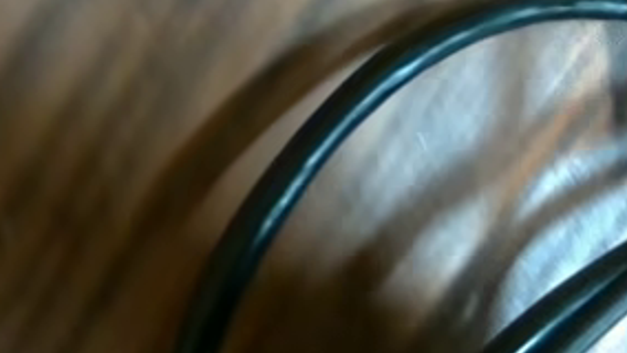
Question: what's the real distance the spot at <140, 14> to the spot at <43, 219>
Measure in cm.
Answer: 2.6

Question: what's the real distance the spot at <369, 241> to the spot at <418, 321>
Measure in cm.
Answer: 1.4

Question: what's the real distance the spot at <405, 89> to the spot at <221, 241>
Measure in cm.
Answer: 2.9

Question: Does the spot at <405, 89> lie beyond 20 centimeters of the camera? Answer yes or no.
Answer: No.

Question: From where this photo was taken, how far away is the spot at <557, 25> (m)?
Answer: 0.091

